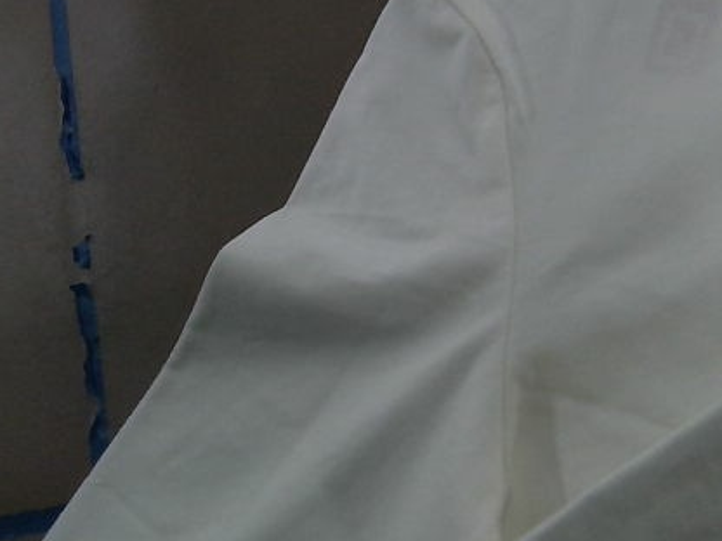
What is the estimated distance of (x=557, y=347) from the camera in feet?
0.880

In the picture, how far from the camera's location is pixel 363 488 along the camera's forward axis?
0.933 ft

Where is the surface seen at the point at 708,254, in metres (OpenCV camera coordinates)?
(0.110, -0.005, 0.256)

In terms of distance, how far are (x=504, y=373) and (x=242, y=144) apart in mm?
145

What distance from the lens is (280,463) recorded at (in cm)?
29.8

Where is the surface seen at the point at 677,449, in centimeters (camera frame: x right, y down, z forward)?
(8.6, 4.9, 21.8)

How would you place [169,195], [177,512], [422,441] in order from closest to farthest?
[422,441]
[177,512]
[169,195]

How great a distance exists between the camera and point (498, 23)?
0.989 feet

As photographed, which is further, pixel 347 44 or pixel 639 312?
pixel 347 44

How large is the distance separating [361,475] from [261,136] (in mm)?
143

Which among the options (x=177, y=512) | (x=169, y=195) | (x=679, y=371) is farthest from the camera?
(x=169, y=195)

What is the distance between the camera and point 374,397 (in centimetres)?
29.0

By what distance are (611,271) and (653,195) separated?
29mm

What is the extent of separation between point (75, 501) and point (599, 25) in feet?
0.904

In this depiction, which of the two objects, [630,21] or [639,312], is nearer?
[639,312]

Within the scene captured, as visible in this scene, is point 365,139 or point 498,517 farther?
point 365,139

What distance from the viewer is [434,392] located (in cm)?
28.2

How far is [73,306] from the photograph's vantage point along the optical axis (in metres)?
0.350

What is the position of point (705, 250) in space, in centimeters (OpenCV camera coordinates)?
(11.0, -0.6, 25.7)

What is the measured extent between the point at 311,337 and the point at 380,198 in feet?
0.193

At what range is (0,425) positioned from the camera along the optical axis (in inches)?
13.85

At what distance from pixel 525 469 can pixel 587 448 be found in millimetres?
22

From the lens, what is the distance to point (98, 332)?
0.342 meters
